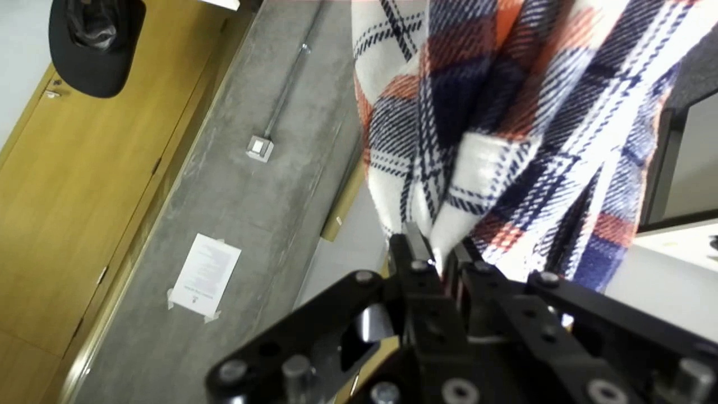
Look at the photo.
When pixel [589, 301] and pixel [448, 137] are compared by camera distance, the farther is pixel [448, 137].
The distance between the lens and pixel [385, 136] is 16.0 centimetres.
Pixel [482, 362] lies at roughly 8.9 centimetres from the camera.
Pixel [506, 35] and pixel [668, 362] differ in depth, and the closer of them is pixel [668, 362].
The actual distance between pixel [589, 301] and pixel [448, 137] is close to 6.7 centimetres.
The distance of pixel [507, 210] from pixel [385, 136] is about 5.3 centimetres.
